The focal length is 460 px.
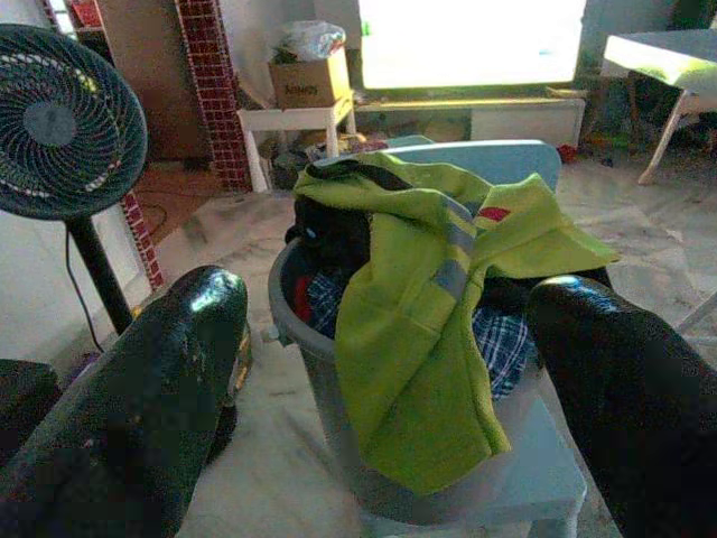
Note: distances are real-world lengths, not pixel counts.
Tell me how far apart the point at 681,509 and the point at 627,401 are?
14mm

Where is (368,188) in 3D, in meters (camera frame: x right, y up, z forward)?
(0.006, 0.079, 0.452)

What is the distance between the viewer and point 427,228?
37.0 centimetres

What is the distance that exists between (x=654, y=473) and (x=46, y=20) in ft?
4.77

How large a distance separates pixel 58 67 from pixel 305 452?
842 mm

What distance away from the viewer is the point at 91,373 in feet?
0.21

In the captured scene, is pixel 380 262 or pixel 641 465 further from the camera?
pixel 380 262

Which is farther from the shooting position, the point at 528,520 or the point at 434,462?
the point at 528,520

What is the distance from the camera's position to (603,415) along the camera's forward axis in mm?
75

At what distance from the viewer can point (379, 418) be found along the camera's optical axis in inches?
13.55

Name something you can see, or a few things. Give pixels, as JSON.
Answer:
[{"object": "grey laundry basket", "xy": [346, 448]}]

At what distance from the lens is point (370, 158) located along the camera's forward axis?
49.3cm

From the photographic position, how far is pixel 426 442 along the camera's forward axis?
13.08 inches

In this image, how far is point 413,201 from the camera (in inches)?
15.06

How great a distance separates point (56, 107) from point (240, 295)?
0.75 meters

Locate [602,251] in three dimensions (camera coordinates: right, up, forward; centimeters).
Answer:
(21.2, 1.6, 40.3)

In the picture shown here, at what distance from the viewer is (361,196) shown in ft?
1.44
